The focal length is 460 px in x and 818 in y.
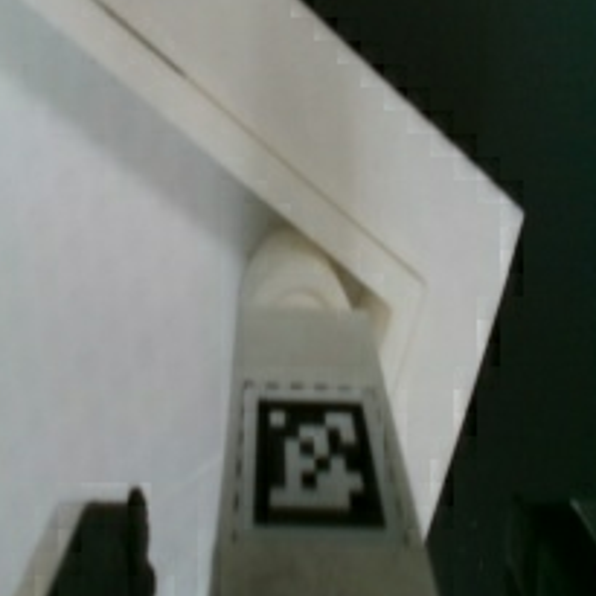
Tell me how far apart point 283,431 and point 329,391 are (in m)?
0.01

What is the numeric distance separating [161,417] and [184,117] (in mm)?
62

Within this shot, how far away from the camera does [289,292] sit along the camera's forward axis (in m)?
0.12

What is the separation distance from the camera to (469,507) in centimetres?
16.7

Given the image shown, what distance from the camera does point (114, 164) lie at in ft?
0.44

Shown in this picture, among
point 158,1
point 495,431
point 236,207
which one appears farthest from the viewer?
point 495,431

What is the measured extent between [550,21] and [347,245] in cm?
8.4

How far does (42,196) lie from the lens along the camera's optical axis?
0.439 ft

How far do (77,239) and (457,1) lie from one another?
0.12 m

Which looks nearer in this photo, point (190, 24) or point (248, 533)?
point (248, 533)

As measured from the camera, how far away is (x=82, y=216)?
5.35 inches

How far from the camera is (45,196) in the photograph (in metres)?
0.13

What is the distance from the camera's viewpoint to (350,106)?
0.11 meters

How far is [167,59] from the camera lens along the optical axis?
107 millimetres

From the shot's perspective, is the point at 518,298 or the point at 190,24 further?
the point at 518,298

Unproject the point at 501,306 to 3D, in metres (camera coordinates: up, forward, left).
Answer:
(-0.002, 0.158, -0.070)

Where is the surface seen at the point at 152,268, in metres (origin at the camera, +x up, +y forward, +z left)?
(0.005, 0.141, 0.045)

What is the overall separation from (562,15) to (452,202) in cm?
6.2

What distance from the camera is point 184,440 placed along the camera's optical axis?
150 millimetres

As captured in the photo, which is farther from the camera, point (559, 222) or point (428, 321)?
point (559, 222)

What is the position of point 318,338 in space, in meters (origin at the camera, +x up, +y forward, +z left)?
(-0.005, 0.099, -0.004)

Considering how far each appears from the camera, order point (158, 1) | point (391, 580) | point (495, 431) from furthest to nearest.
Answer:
point (495, 431)
point (158, 1)
point (391, 580)

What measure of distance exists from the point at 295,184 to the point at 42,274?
0.08m
